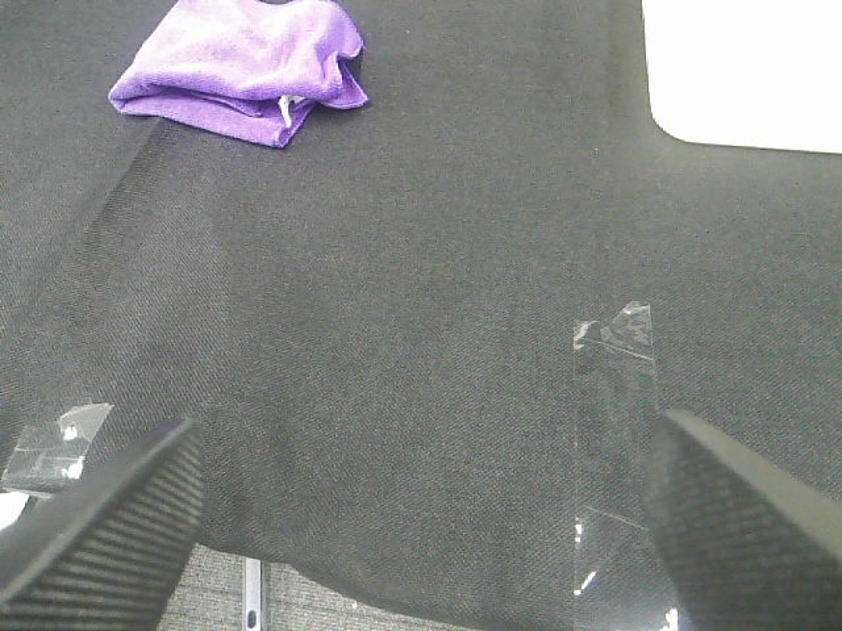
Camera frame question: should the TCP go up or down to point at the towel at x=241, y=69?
Up.
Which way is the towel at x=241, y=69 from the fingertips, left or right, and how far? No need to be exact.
Left 12 cm.
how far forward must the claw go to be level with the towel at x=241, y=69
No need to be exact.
38 cm.
